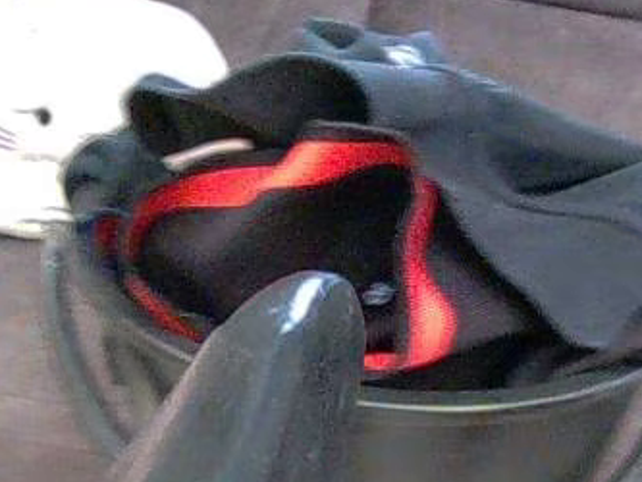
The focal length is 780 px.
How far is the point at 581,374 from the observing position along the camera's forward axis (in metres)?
0.27

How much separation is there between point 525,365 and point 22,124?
0.70 meters

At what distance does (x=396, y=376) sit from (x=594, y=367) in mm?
74

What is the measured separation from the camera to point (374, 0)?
1.12m

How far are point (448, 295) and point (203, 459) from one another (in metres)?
0.20

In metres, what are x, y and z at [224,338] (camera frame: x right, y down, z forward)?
(-0.010, 0.010, 0.081)

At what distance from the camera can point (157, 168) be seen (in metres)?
0.30

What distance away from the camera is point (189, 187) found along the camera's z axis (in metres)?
0.29

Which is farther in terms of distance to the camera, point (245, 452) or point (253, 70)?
point (253, 70)

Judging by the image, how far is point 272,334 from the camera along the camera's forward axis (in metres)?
0.07

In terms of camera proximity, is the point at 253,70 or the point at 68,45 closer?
the point at 253,70

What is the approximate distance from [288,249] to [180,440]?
21.8 cm

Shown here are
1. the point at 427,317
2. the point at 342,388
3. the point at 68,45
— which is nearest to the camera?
the point at 342,388

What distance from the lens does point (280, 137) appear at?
0.28 meters

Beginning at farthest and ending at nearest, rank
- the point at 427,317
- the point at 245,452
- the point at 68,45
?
the point at 68,45, the point at 427,317, the point at 245,452

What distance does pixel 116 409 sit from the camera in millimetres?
317

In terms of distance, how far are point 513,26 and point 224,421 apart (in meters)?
1.07

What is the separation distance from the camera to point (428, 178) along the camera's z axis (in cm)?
25.3

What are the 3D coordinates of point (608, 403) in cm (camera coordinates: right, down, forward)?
(10.8, 6.1, 28.0)

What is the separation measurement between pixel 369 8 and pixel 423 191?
92.5cm

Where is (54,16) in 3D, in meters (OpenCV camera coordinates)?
(-0.302, -0.257, 0.975)

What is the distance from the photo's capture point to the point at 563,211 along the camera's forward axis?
280 millimetres
